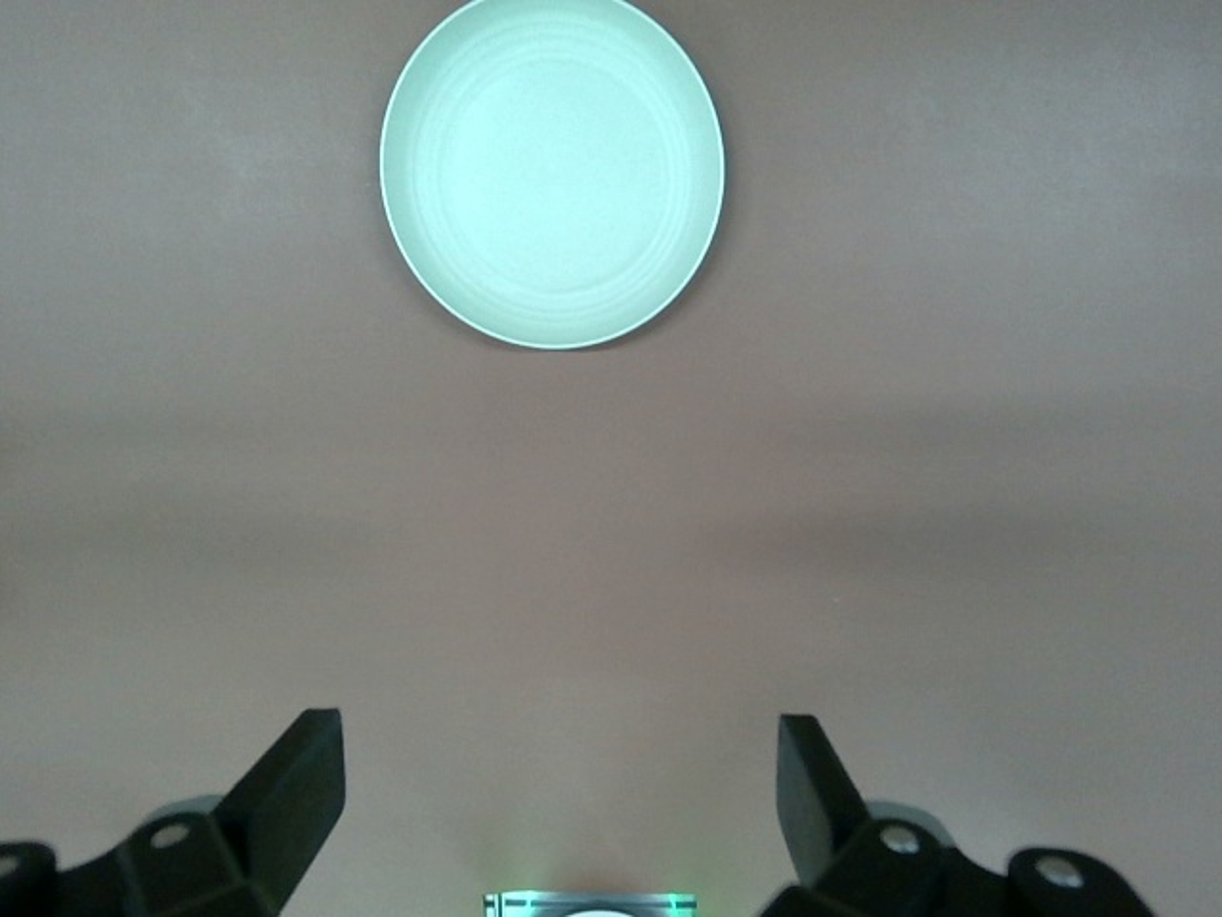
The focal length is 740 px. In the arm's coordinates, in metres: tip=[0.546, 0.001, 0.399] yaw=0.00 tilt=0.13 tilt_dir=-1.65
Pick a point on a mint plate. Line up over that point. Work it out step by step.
Mint plate: pixel (552, 170)
Where the gripper would land: (601, 410)
Error right in the image: about -0.031 m
Error up in the image: about 0.167 m
Image right, in the arm's axes = (cos(yaw), sin(yaw)) = (cos(0.00), sin(0.00)) = (1.000, 0.000)
Image up, in the arm's axes = (-sin(yaw), cos(yaw)) = (0.000, 1.000)
Move = error right * image right + error up * image up = -0.031 * (1.000, 0.000) + 0.167 * (0.000, 1.000) = (-0.031, 0.167) m
Target = tip + move = (0.546, 0.001) + (-0.031, 0.167) = (0.515, 0.168) m
Distance to move = sqrt((-0.031)^2 + 0.167^2) = 0.170 m
Lined up before moving (within 0.02 m)? 0.170 >= 0.02, so no
